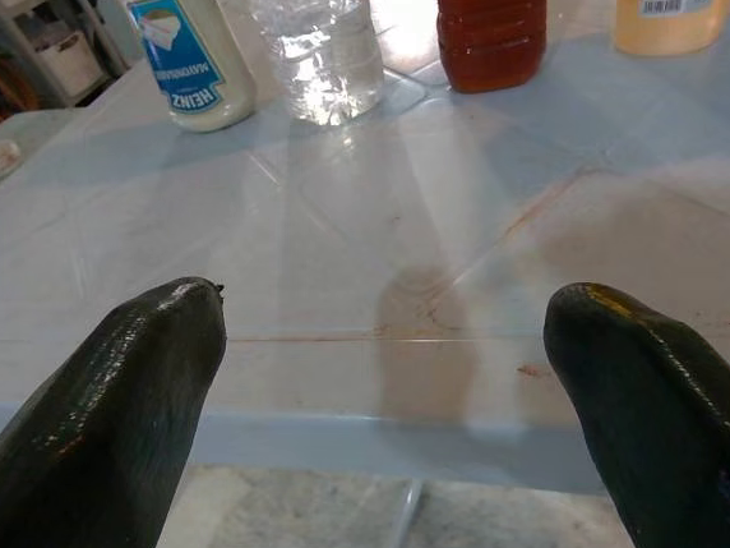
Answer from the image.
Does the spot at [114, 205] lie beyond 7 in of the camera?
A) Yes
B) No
A

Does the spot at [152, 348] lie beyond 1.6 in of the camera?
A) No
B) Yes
B

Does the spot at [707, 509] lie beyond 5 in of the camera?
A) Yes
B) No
B

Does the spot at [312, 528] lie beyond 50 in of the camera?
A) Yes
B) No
B

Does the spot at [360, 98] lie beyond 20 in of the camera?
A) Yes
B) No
B

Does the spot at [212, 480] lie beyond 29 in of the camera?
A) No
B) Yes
B

